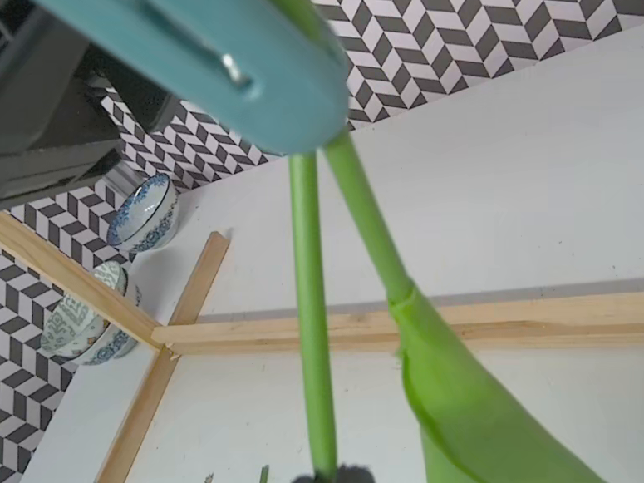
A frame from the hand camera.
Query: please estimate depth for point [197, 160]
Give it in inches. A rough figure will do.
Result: 31 inches
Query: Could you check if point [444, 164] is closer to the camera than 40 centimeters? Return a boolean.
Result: false
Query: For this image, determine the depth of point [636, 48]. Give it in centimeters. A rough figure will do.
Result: 45 centimeters
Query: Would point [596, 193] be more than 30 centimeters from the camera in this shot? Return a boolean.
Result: true
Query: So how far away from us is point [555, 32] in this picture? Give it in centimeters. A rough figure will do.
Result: 50 centimeters
